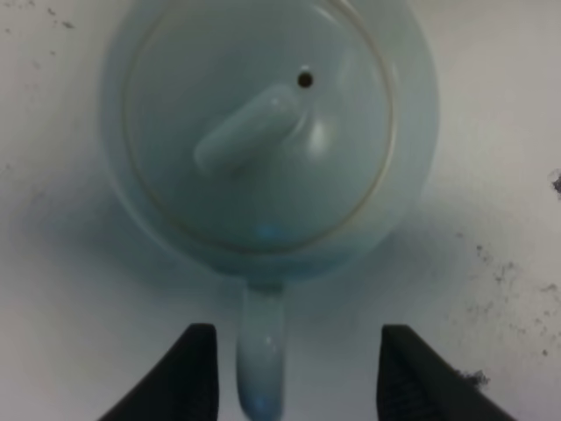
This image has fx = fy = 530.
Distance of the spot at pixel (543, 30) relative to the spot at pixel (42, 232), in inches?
About 6.6 in
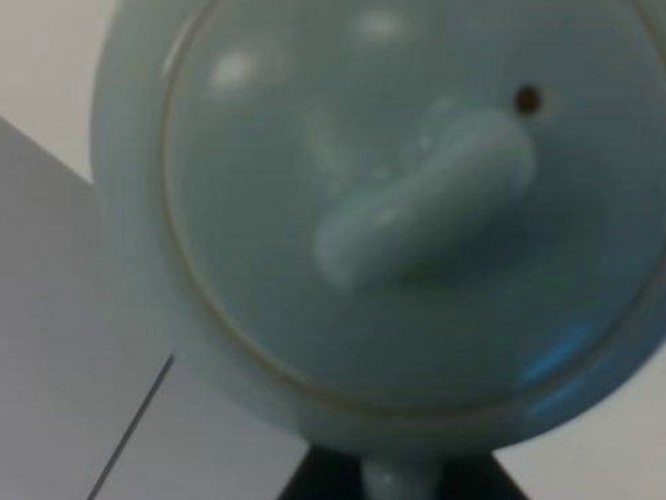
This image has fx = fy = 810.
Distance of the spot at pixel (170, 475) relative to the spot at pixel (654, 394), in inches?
About 16.1 in
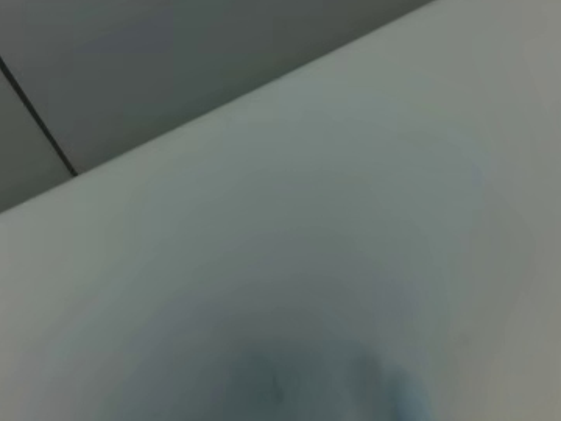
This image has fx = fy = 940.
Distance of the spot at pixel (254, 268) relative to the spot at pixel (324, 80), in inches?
About 3.3 in
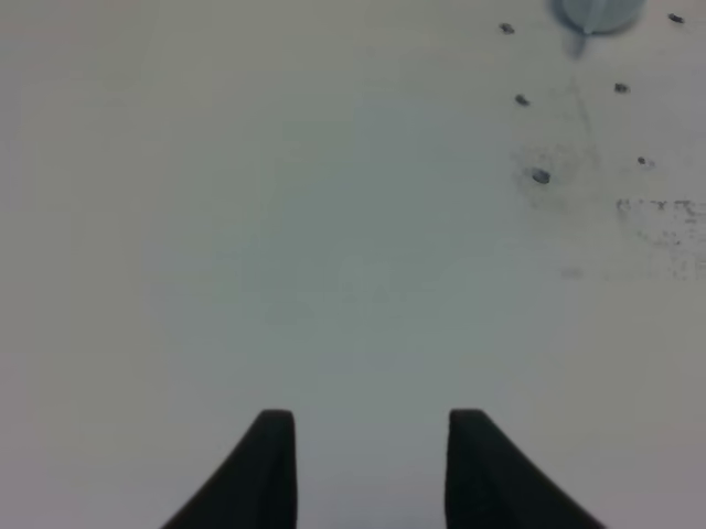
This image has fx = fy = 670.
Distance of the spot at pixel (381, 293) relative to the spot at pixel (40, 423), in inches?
About 7.1 in
